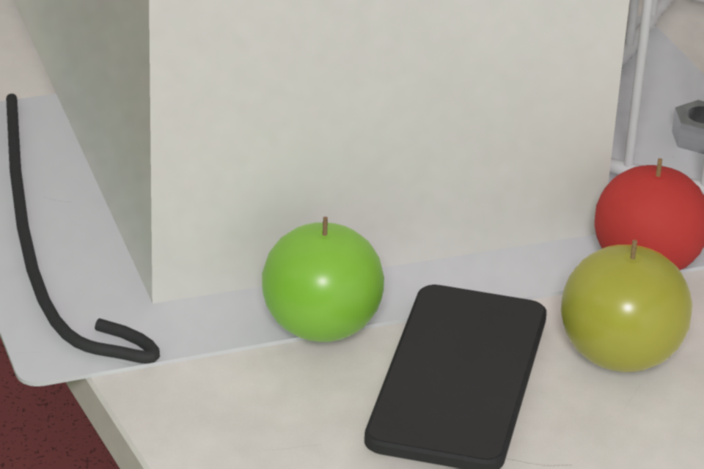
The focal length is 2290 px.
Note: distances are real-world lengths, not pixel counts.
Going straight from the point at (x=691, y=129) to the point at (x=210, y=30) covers 35.5 cm.
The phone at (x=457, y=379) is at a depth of 115.0 cm.
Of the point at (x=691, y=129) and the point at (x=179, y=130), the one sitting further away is the point at (x=691, y=129).
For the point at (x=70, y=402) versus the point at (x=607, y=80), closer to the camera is the point at (x=607, y=80).
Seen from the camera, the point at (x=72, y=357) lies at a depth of 116.8 cm.
